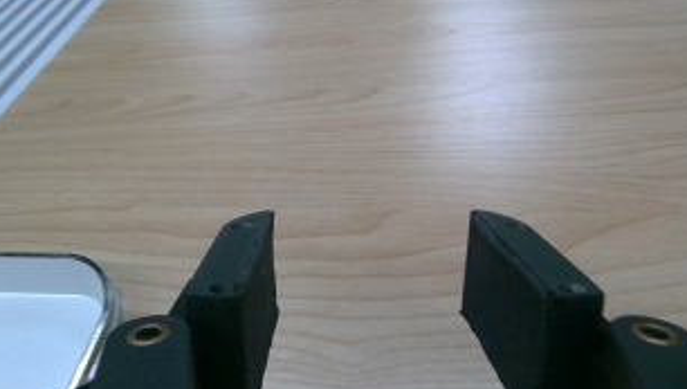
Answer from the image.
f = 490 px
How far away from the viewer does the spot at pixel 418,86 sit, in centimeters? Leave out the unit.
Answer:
28.8
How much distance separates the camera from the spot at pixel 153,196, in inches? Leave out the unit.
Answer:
9.9
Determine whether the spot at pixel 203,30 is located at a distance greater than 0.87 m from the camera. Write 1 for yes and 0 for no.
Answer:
0
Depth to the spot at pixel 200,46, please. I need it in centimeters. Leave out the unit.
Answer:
35.9
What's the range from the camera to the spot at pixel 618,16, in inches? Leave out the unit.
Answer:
12.2
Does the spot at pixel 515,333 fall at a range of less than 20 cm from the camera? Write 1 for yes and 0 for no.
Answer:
1
